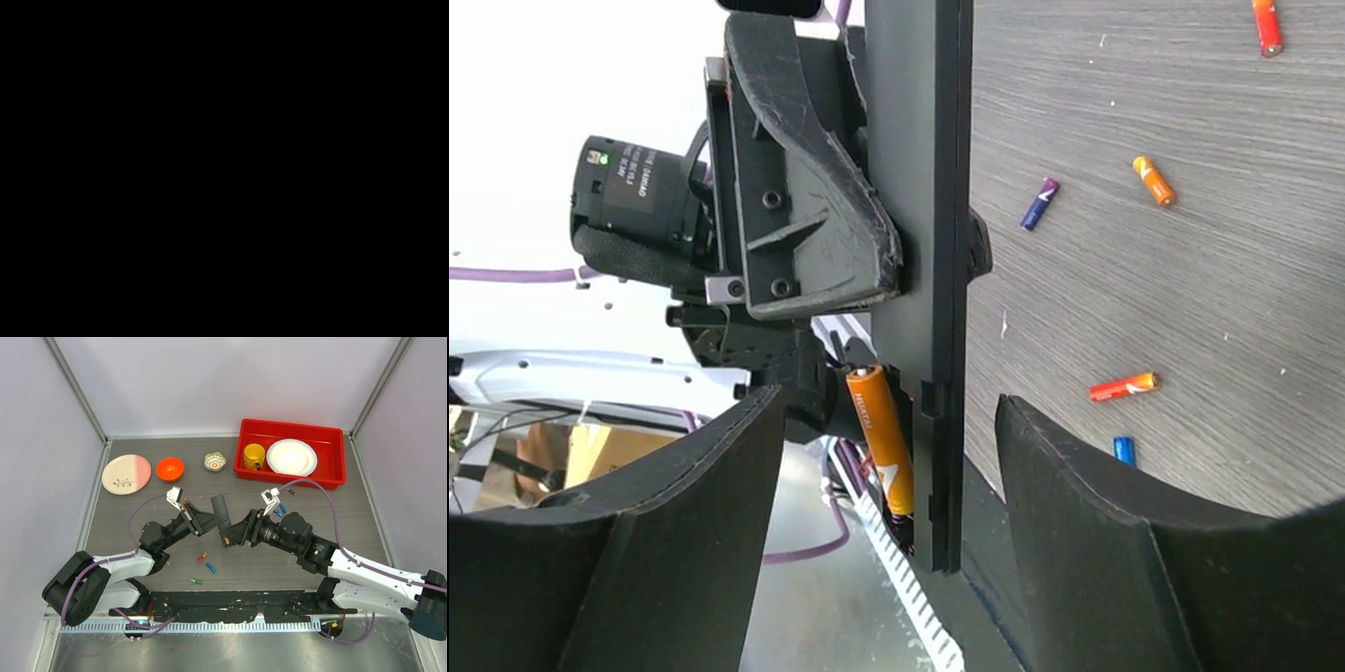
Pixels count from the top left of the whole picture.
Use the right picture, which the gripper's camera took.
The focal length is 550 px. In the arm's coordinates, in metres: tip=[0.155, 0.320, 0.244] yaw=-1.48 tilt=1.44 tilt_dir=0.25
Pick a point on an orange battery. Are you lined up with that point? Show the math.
Orange battery: pixel (879, 438)
Where the gripper would land, going straight down: (888, 401)
Error right in the picture ~ -0.001 m
Error up in the picture ~ -0.011 m
Picture right, in the arm's axes = (cos(yaw), sin(yaw)) = (cos(-1.48), sin(-1.48)) = (0.091, -0.996)
Picture up, in the arm's axes = (-sin(yaw), cos(yaw)) = (0.996, 0.091)
Move = error right * picture right + error up * picture up = -0.001 * (0.091, -0.996) + (-0.011) * (0.996, 0.091) = (-0.011, 0.000) m
Target = tip + move = (0.155, 0.320) + (-0.011, 0.000) = (0.144, 0.320) m
Distance to move = sqrt((-0.011)**2 + 0.000**2) = 0.011 m
Lined up (within 0.02 m)? 0.011 < 0.02, so yes
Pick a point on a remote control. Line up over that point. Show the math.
Remote control: pixel (925, 210)
Where the gripper would land, going straight down: (888, 401)
Error right in the picture ~ 0.044 m
Error up in the picture ~ 0.022 m
Picture right, in the arm's axes = (cos(yaw), sin(yaw)) = (cos(-1.48), sin(-1.48)) = (0.091, -0.996)
Picture up, in the arm's axes = (-sin(yaw), cos(yaw)) = (0.996, 0.091)
Move = error right * picture right + error up * picture up = 0.044 * (0.091, -0.996) + 0.022 * (0.996, 0.091) = (0.026, -0.042) m
Target = tip + move = (0.155, 0.320) + (0.026, -0.042) = (0.181, 0.278) m
Distance to move = sqrt(0.026**2 + (-0.042)**2) = 0.049 m
Lined up before moving (within 0.02 m)? 0.049 >= 0.02, so no
